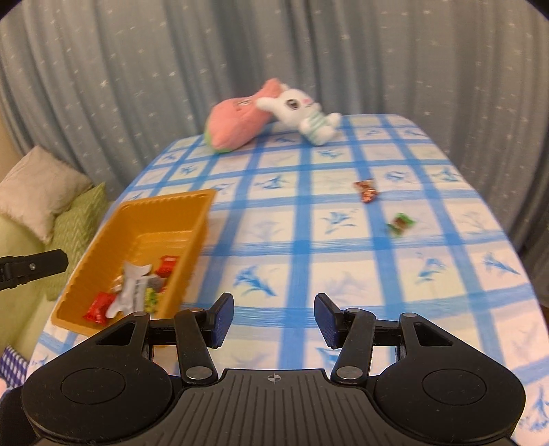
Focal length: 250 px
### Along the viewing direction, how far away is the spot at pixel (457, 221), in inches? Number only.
13.2

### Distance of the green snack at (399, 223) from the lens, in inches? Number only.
13.6

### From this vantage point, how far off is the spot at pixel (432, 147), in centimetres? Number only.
50.0

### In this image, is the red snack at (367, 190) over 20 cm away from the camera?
yes

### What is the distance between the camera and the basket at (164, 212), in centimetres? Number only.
42.4

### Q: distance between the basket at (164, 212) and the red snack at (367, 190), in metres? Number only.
0.353

